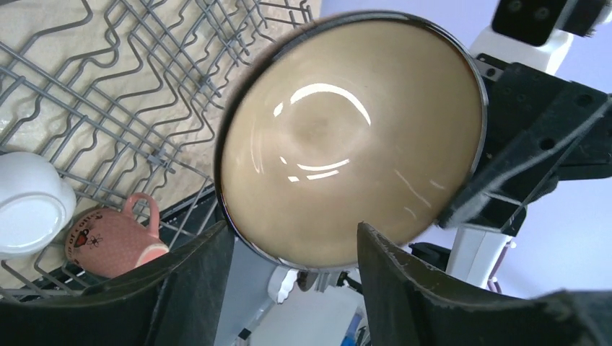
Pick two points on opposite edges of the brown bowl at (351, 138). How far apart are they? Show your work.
Physical span ~ 12.9 cm
Edges: (217, 192), (481, 80)
Apparent span = sqrt((481 - 217)**2 + (192 - 80)**2) = 287 px
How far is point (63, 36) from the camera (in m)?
0.270
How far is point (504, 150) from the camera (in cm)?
17.7
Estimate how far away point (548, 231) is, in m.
0.680
